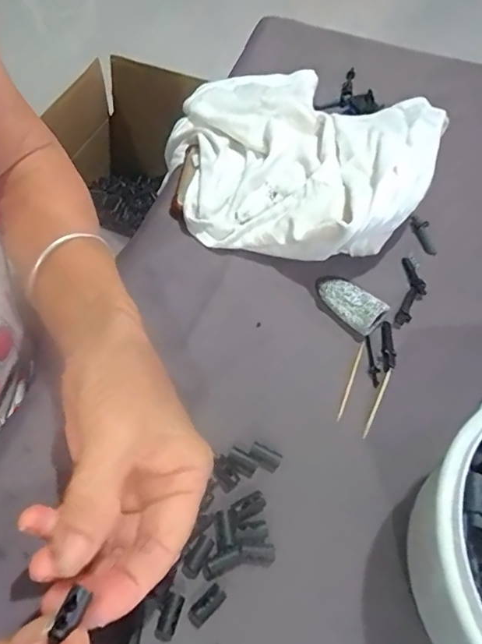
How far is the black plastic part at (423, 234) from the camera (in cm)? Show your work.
Edge pixels: (416, 214), (427, 254)
Physical size ~ 3.2 cm
Size in the image = sqrt((427 - 416)**2 + (254 - 214)**2) = 41 px
Focal length ~ 500 px
Distance = focal length * physical size / size in the image = 500 * 3.2 / 41 = 39.0 cm
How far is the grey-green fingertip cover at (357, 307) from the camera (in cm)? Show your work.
Edge pixels: (317, 282), (380, 323)
Physical size ~ 5.3 cm
Size in the image = sqrt((380 - 317)**2 + (323 - 282)**2) = 75 px
Distance = focal length * physical size / size in the image = 500 * 5.3 / 75 = 35.3 cm
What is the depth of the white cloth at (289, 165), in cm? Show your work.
Edge pixels: (166, 165), (435, 165)
Physical size ~ 22.2 cm
Size in the image = 435 - 166 = 269 px
Distance = focal length * physical size / size in the image = 500 * 22.2 / 269 = 41.3 cm
